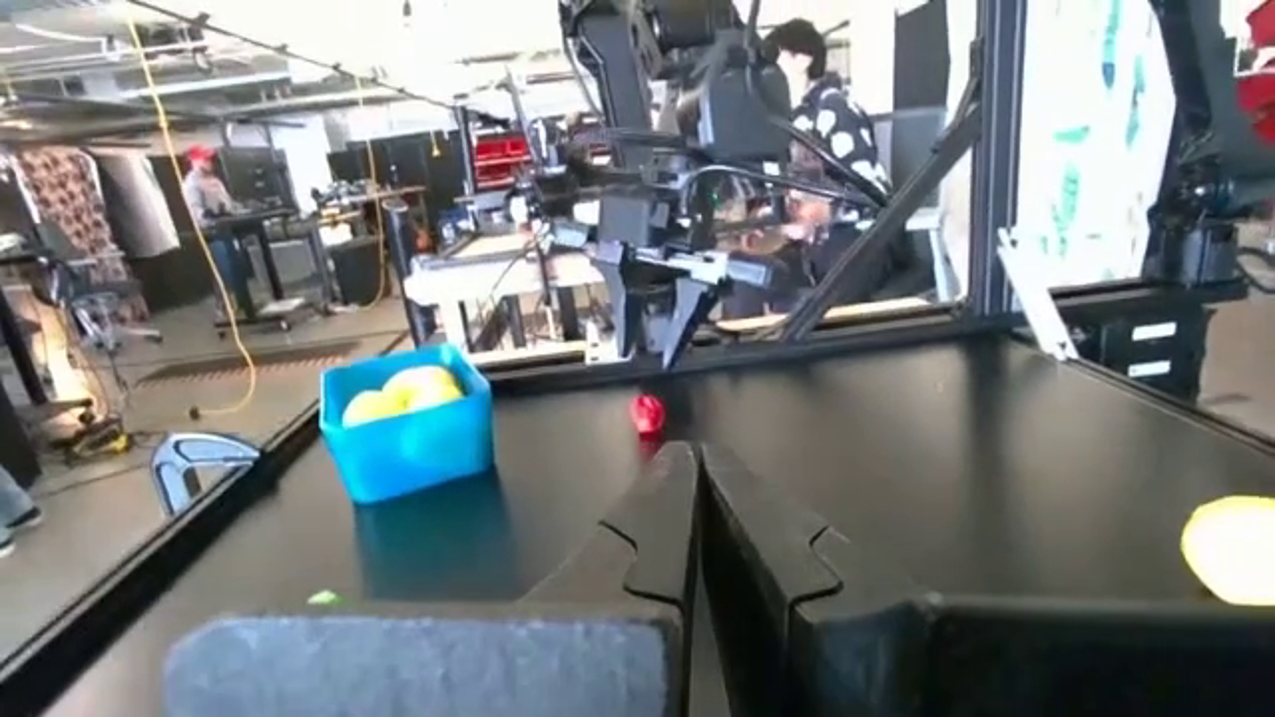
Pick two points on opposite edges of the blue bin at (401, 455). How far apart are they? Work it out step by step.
Real size ~ 11.6 cm
Opposite edges: (327, 442), (491, 399)
Size in the image = sqrt((491 - 327)**2 + (442 - 399)**2) = 170 px
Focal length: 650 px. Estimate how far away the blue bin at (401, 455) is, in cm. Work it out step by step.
Distance = focal length * real size / size in the image = 650 * 11.6 / 170 = 44.4 cm
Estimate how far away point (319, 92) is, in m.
4.012
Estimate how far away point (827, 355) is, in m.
0.655
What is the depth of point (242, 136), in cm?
411.0
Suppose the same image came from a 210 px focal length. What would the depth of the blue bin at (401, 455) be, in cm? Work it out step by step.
Distance = focal length * real size / size in the image = 210 * 11.6 / 170 = 14.3 cm
